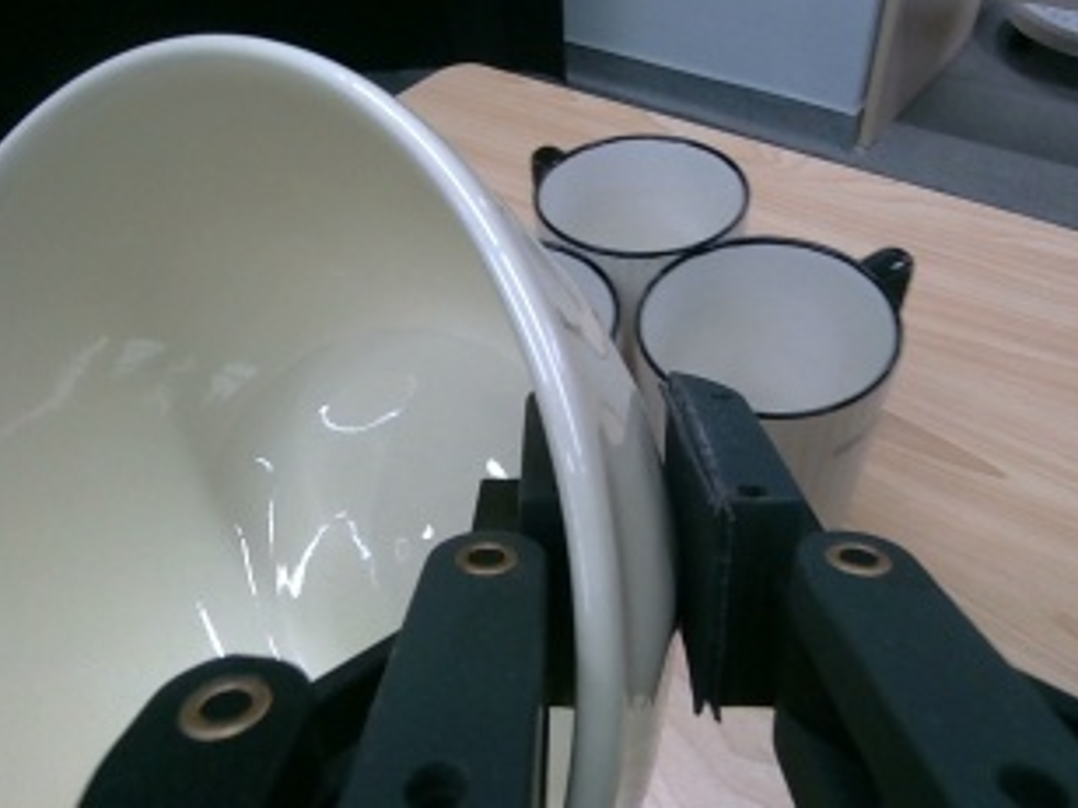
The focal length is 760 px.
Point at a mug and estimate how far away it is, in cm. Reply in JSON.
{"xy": [771, 316], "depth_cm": 28.7}
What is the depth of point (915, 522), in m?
0.300
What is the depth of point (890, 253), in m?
0.289
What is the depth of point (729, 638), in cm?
7.4
